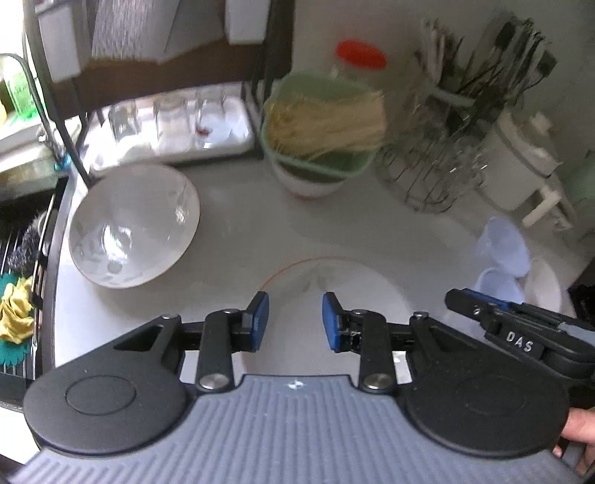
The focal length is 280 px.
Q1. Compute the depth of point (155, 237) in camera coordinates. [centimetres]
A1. Approximately 33 cm

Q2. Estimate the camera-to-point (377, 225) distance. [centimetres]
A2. Approximately 40 cm

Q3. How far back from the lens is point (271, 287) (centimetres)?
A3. Approximately 29 cm

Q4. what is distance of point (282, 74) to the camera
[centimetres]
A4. Approximately 39 cm

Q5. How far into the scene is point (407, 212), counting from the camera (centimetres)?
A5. Approximately 43 cm

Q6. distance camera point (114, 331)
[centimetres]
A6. Approximately 26 cm

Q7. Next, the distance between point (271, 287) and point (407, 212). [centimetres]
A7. Approximately 26 cm

